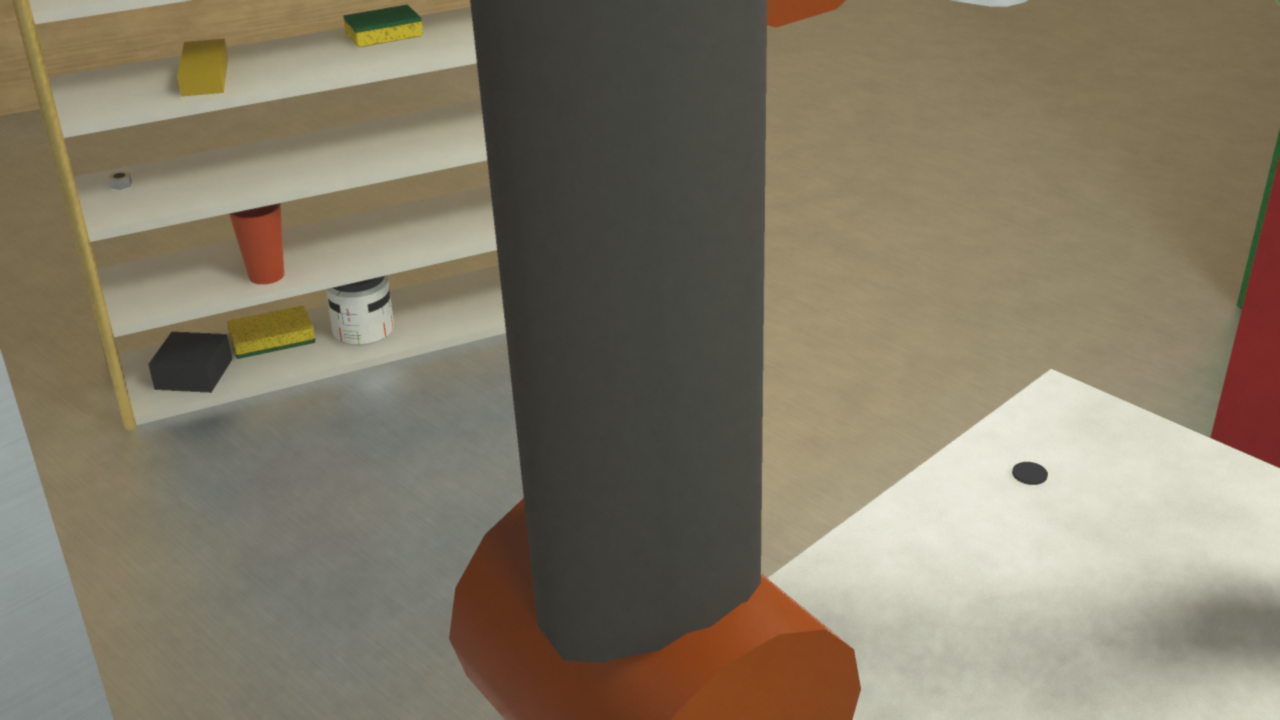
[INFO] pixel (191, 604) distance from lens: 1.66 meters.
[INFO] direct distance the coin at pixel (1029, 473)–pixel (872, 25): 2.56 meters.
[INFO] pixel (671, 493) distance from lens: 0.34 meters.
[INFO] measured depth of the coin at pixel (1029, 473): 0.76 meters.
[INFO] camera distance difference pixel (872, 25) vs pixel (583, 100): 2.89 meters.
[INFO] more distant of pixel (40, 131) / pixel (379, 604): Pixel (40, 131).
